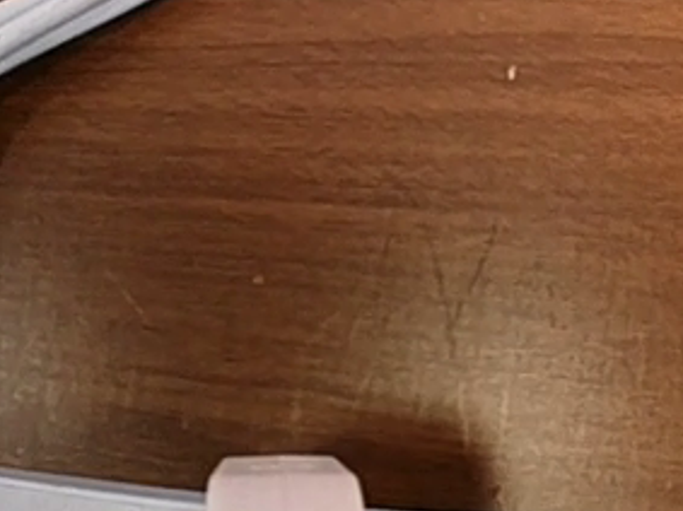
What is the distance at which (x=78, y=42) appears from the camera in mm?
196

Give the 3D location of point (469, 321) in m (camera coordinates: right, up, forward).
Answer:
(0.026, -0.013, 0.164)

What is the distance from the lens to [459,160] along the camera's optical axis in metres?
0.173

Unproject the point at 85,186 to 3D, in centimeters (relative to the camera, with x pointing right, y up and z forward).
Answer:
(-5.9, 1.7, 18.4)

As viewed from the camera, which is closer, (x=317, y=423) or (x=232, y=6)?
(x=317, y=423)

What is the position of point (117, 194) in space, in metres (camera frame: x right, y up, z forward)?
(-0.051, 0.015, 0.182)

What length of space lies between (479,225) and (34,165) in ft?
0.344

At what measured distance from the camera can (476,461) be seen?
0.514 feet

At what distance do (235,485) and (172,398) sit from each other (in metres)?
0.090

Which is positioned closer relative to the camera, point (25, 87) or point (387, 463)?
point (387, 463)

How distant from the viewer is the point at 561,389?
158mm

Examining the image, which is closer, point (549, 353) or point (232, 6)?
point (549, 353)

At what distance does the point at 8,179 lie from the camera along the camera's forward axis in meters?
0.188

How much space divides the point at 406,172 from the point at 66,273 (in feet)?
0.260

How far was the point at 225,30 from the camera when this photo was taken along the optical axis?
19.0 cm

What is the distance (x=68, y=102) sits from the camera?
19.1 cm

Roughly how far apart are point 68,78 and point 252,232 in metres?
0.065

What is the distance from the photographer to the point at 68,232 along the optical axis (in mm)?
182

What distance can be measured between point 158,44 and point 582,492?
0.459 feet

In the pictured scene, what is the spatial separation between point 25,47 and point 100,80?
2.0 cm

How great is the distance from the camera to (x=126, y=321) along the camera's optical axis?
17.4 cm
